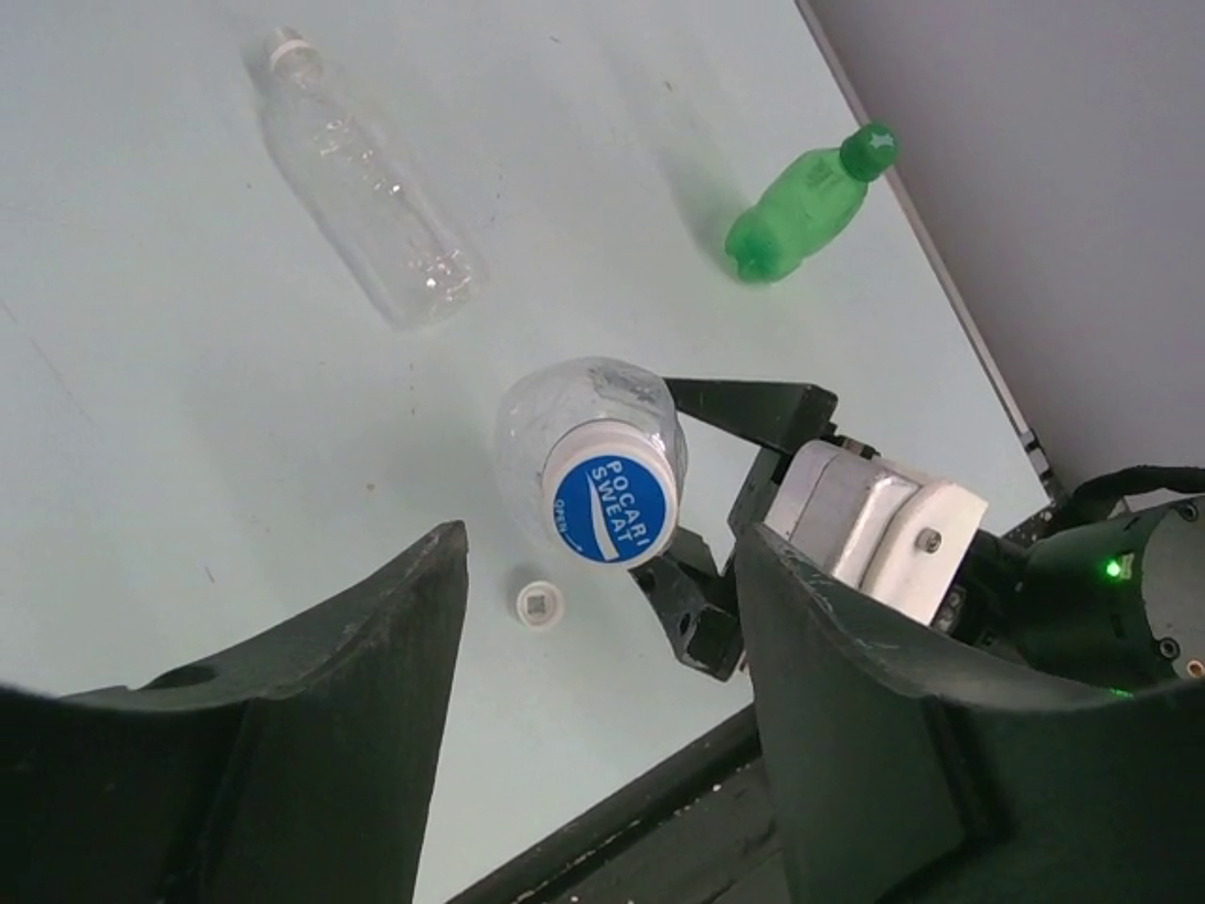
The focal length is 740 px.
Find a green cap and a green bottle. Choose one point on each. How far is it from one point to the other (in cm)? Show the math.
Green cap: pixel (872, 149), depth ~ 45.3 cm
Green bottle: pixel (818, 193), depth ~ 49.6 cm
Offset across the image ~ 2.5 cm
Depth offset = 49.6 - 45.3 = 4.3 cm
Straight-line distance = sqrt(offset across the image**2 + depth offset**2) = sqrt(2.5**2 + 4.3**2) = 5.0 cm
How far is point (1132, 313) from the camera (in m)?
0.60
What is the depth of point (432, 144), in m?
0.53
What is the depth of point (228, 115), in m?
0.49
